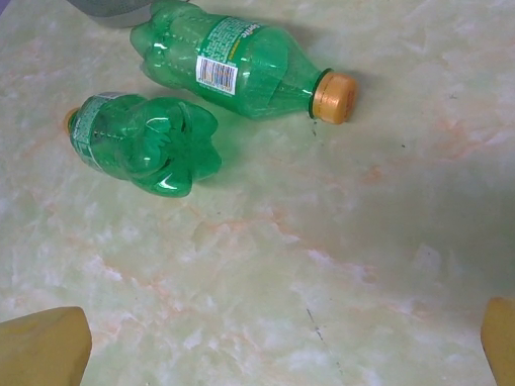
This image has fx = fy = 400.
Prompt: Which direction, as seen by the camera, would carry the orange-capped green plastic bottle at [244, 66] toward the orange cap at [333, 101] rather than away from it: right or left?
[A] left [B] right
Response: B

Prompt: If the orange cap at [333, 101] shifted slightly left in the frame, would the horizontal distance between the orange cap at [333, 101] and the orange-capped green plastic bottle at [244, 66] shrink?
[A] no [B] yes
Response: B

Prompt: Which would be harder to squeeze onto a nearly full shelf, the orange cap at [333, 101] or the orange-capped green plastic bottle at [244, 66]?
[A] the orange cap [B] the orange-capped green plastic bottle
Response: B

